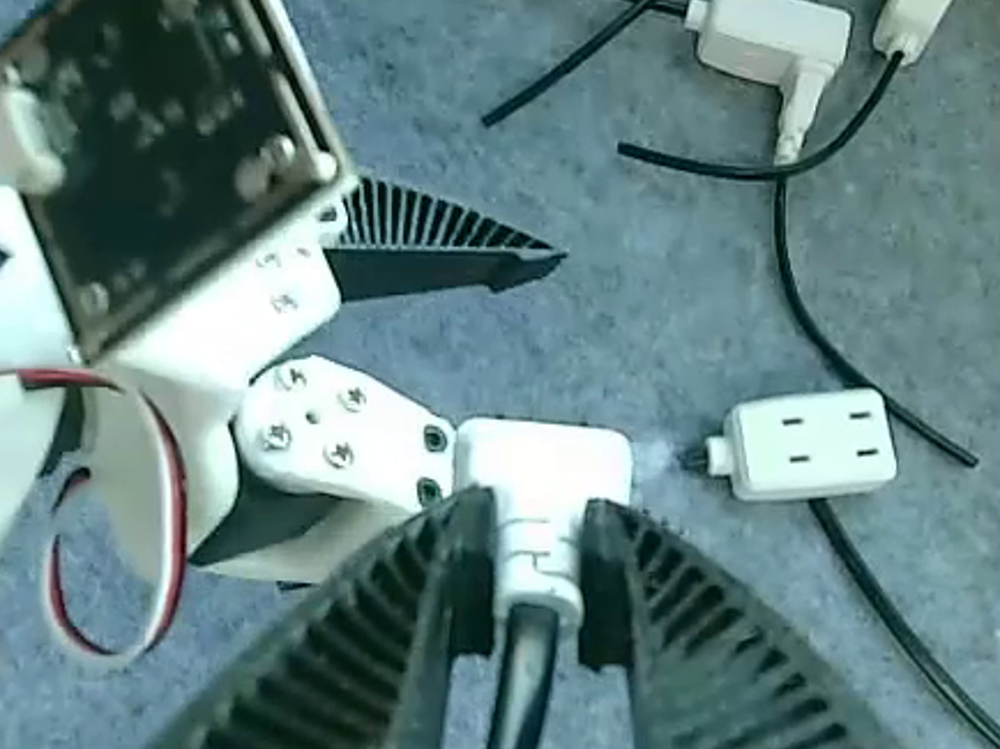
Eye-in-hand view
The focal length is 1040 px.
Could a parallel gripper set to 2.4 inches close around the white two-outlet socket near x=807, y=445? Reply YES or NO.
YES
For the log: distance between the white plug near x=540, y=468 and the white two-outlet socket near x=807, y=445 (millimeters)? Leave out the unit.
193
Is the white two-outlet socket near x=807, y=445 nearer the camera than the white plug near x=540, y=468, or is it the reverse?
white plug
